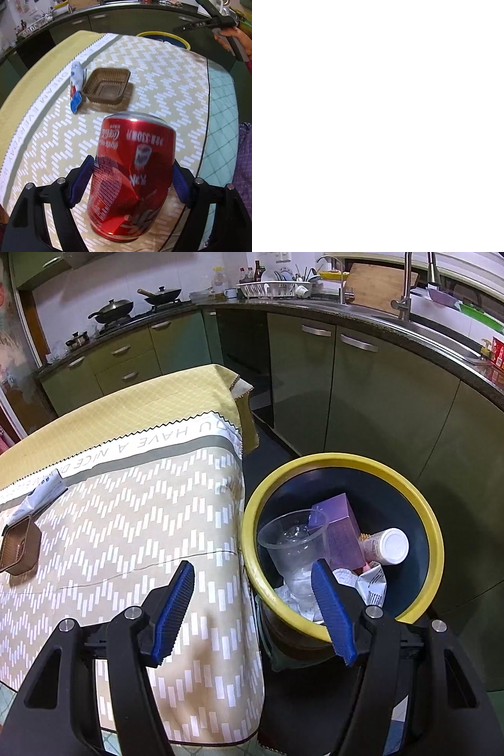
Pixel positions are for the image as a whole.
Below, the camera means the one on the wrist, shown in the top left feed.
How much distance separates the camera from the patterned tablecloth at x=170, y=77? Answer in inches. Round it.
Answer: Depth: 8 inches.
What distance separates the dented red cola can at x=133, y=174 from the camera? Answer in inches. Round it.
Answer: Maybe 3 inches.
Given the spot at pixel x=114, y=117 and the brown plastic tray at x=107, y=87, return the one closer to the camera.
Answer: The spot at pixel x=114, y=117 sits closer.
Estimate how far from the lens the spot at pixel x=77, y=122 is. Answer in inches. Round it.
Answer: It's roughly 7 inches from the lens.
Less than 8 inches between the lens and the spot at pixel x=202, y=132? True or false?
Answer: true
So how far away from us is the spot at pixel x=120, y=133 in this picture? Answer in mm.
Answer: Somewhere near 85 millimetres.
